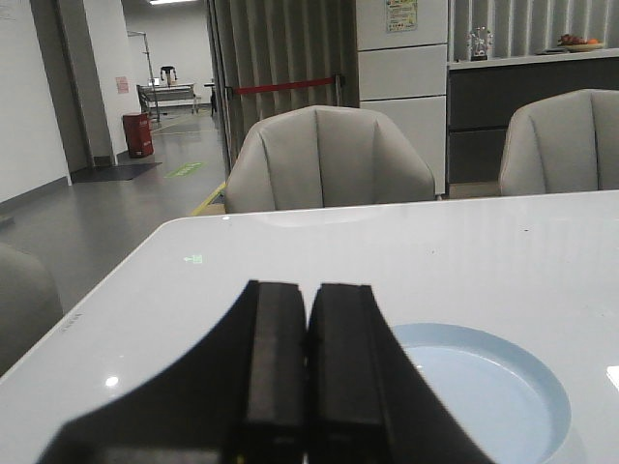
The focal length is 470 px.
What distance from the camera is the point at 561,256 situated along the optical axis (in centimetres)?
62.8

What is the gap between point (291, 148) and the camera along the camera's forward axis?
117.6 centimetres

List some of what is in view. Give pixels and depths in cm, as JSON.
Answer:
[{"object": "plate", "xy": [493, 386], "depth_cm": 40.1}]

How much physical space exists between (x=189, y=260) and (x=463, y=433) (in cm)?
69.3

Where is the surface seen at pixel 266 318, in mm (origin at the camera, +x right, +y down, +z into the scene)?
(-9, 22, 98)

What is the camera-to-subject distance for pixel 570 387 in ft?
1.28

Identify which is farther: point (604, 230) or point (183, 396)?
point (604, 230)

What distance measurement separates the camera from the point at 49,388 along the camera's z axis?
1.477 feet

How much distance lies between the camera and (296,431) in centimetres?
7.2

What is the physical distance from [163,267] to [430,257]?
391 millimetres

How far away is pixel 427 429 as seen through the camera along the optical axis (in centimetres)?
7.1

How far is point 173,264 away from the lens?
722 millimetres

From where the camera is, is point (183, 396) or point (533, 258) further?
point (533, 258)

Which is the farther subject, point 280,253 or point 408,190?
point 408,190

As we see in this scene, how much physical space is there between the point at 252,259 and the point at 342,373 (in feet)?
2.10

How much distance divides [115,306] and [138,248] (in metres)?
0.21

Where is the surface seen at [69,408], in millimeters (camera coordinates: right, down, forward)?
(-212, 174, 420)

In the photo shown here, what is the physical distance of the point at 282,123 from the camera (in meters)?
1.19
